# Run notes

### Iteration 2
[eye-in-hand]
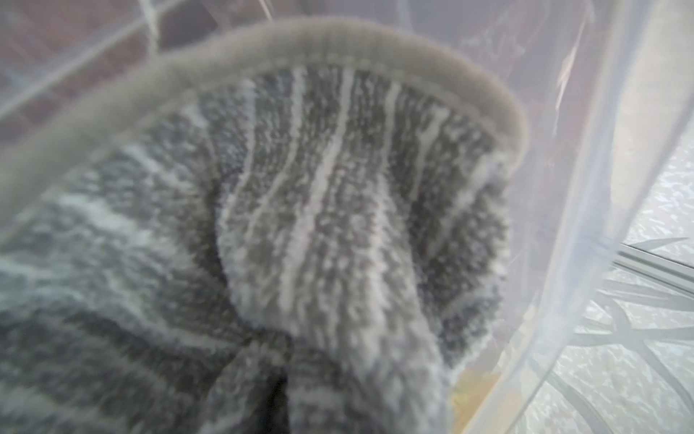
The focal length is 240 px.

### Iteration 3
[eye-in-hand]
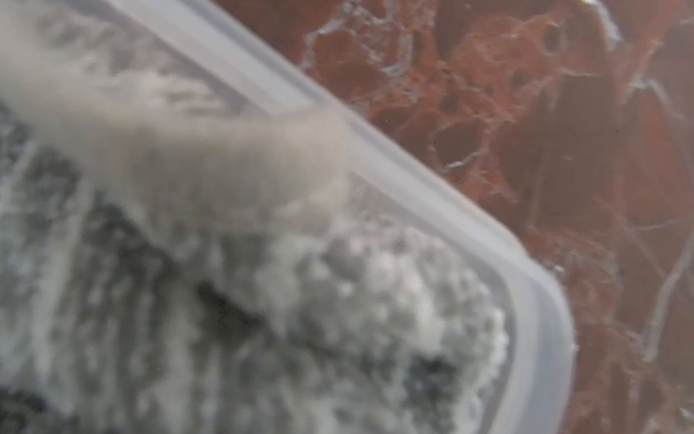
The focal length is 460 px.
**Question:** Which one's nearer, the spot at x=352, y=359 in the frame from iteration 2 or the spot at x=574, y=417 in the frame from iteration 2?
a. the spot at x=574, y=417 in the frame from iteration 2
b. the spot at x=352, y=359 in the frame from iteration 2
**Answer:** b. the spot at x=352, y=359 in the frame from iteration 2

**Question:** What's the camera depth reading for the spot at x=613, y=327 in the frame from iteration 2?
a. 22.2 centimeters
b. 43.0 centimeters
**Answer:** b. 43.0 centimeters

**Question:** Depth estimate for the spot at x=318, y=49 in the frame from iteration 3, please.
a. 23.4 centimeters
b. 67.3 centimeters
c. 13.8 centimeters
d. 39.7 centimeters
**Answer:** c. 13.8 centimeters

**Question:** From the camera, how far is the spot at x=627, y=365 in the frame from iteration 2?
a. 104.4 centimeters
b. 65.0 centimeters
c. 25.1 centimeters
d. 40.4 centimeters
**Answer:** d. 40.4 centimeters

